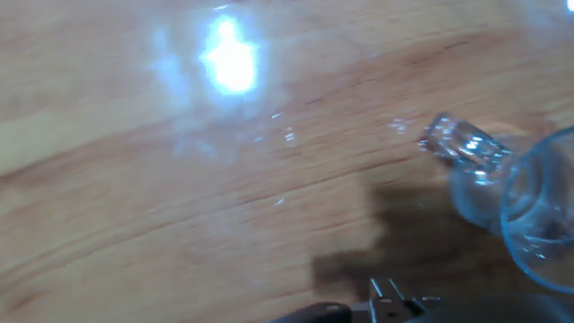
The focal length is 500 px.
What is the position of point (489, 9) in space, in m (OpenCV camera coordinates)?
(0.152, -0.114, 0.379)

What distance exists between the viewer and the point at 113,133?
0.390 m

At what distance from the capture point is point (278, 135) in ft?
1.277

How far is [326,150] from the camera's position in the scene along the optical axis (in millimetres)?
390

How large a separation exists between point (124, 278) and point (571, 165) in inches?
14.13

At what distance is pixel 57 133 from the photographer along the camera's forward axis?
39.0 cm

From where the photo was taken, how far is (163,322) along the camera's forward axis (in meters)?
0.401

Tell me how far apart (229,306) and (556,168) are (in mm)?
277

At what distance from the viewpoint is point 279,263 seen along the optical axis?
397 mm

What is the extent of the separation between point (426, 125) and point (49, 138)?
0.941 ft

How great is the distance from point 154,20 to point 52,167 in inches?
5.33

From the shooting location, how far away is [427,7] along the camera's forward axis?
379 mm

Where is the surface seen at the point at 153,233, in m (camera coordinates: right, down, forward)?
(-0.103, 0.056, 0.396)

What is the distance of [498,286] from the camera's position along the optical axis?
1.311ft

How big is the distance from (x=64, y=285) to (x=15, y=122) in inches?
5.11

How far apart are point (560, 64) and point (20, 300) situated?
0.453 m

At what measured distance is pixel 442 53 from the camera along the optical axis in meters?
0.383

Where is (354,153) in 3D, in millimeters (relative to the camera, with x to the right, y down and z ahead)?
(52, -6, 390)
